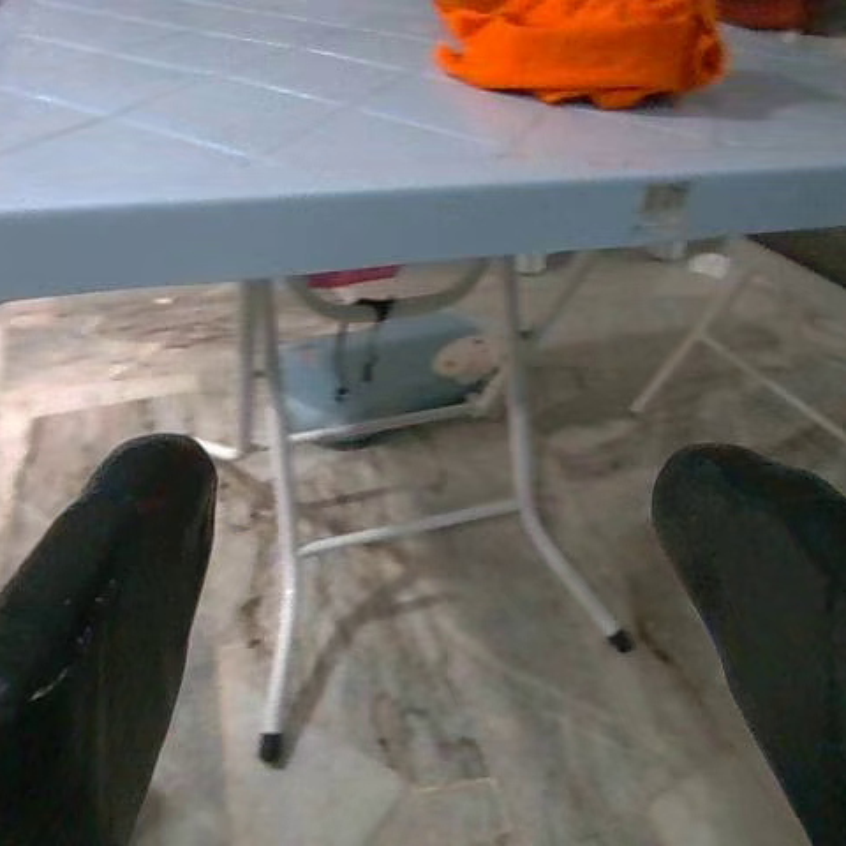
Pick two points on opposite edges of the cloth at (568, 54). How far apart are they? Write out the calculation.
Real span ≈ 19.1 cm
Opposite edges: (437, 54), (725, 54)
Apparent span = 725 − 437 = 288 px
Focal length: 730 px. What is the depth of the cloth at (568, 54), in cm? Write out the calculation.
Depth = focal length × real span / apparent span = 730 × 19.1 / 288 = 48.4 cm
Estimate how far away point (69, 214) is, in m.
0.292
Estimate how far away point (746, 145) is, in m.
0.409
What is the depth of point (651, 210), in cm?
36.9
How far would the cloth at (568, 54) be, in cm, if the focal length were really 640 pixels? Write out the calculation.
Depth = focal length × real span / apparent span = 640 × 19.1 / 288 = 42.4 cm
